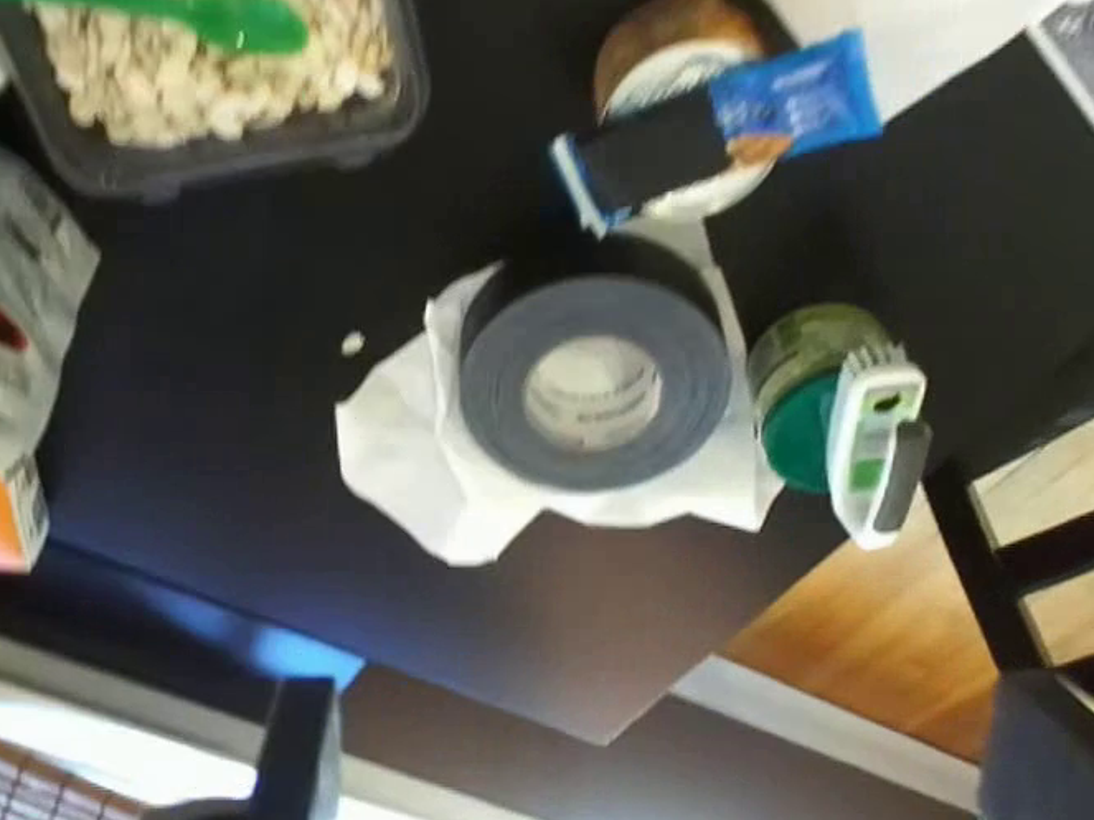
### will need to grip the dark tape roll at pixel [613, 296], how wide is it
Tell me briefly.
It measures about 15cm.

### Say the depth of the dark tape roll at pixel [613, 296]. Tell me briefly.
Estimated at 64cm.

